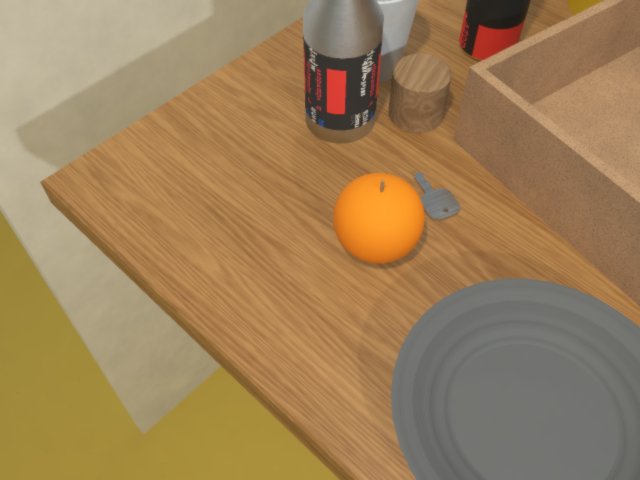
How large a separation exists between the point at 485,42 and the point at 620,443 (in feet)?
1.16

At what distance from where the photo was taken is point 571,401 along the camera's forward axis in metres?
0.40

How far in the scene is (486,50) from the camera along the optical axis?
0.58 meters

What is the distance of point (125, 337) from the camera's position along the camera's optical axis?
3.369 ft

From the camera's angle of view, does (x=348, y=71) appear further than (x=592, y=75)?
No

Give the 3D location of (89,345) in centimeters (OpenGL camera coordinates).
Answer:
(-34.0, -15.5, -96.8)

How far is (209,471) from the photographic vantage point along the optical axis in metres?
1.23

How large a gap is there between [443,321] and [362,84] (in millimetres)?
191

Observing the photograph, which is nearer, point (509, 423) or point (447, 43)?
point (509, 423)

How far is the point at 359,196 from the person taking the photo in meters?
0.43

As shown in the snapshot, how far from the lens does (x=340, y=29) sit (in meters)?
0.46

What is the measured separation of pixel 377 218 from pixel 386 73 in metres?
0.20

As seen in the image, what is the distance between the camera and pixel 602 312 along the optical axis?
421mm

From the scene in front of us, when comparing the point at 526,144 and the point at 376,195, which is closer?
the point at 376,195

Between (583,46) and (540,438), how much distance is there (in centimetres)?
33.0

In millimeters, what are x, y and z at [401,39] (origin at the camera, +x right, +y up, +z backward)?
(68, 168, -549)

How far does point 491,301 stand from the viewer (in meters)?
0.43

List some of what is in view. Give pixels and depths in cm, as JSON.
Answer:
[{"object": "cylinder", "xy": [419, 92], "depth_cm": 51.0}]
